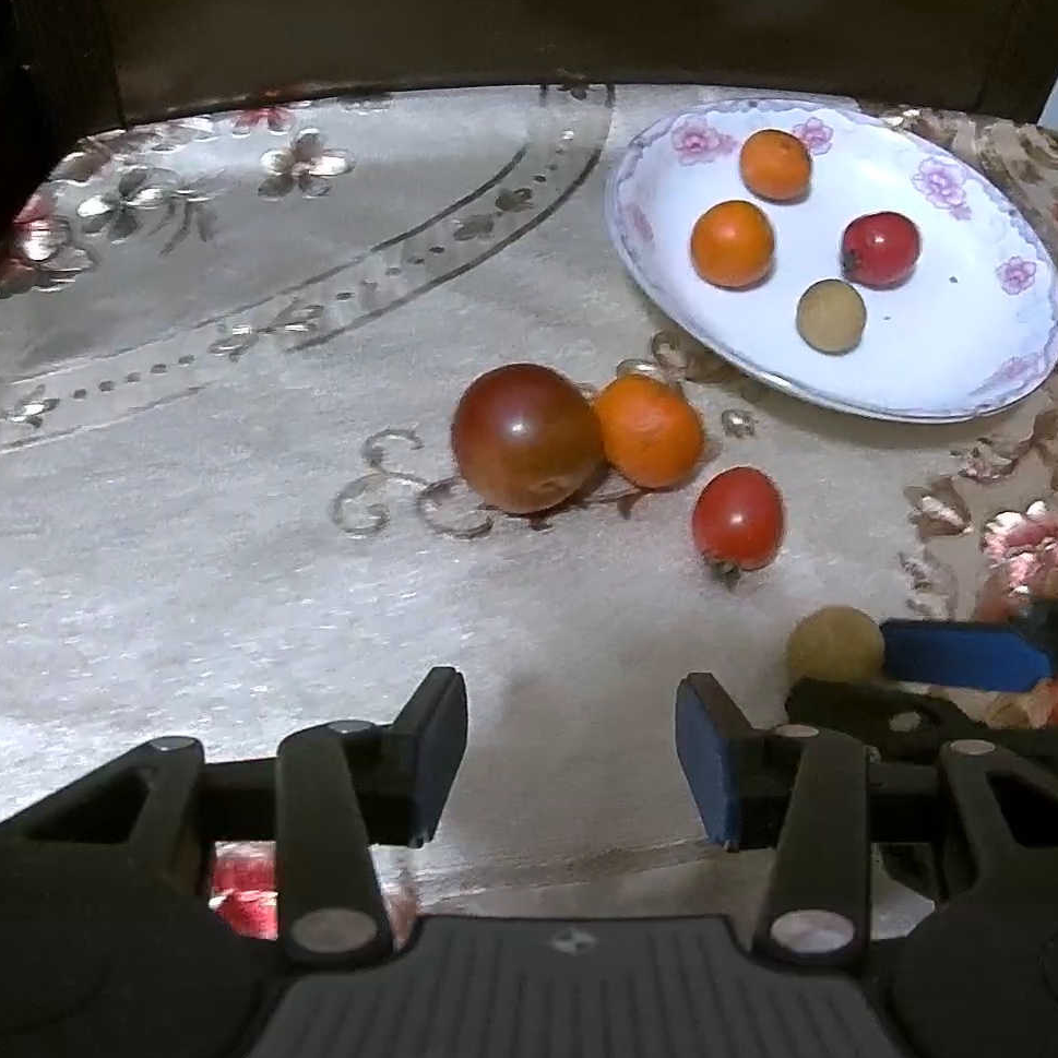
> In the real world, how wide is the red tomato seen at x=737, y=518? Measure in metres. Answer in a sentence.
I'd say 0.027 m.
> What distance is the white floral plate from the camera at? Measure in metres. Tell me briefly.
Estimated at 0.287 m.
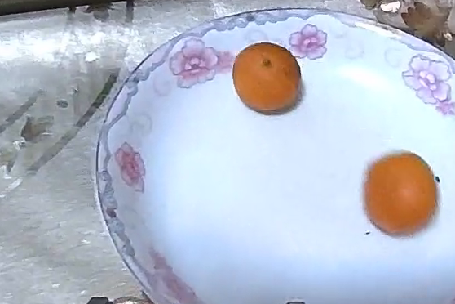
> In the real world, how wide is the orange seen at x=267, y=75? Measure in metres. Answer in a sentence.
I'd say 0.031 m.
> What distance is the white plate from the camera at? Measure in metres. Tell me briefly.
Estimated at 0.249 m.
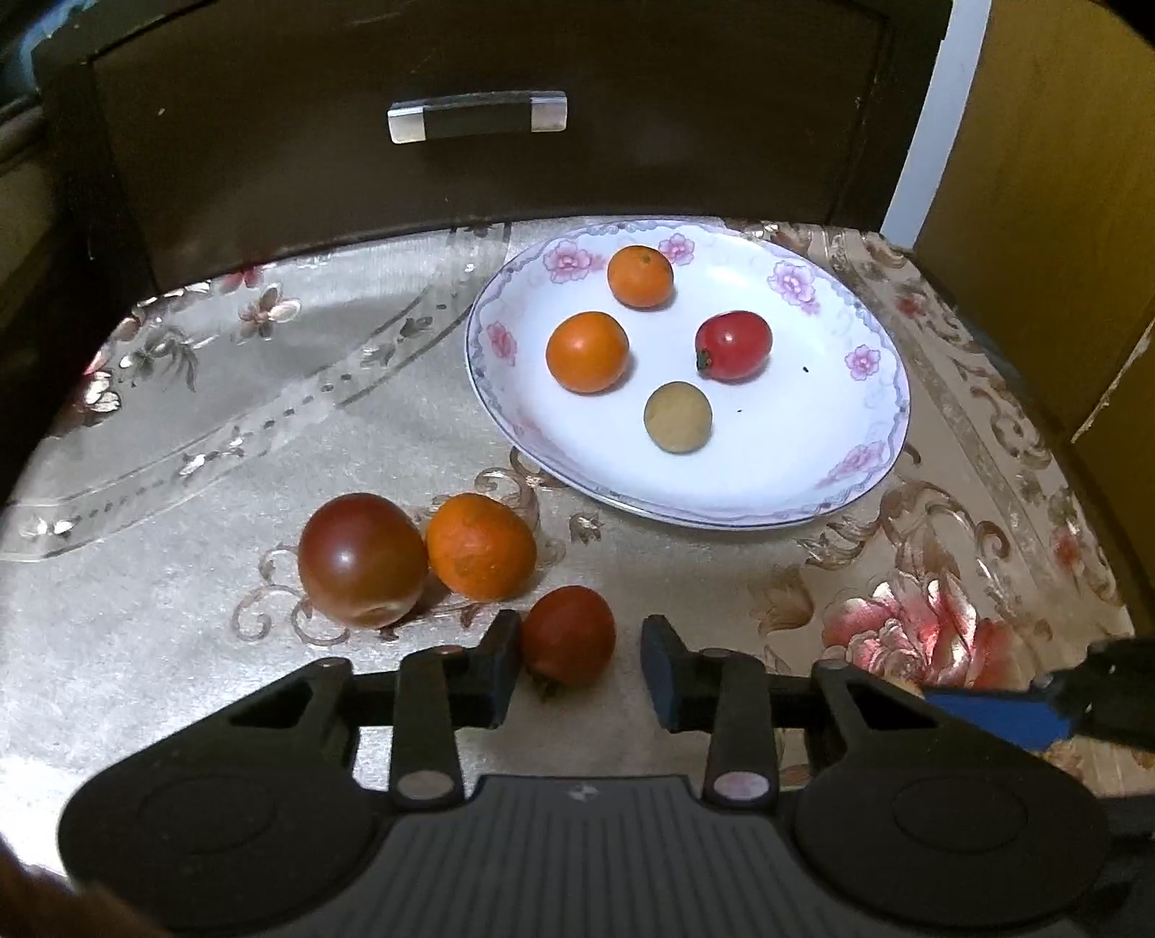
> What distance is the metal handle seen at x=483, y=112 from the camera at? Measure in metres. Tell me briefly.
Estimated at 0.210 m.
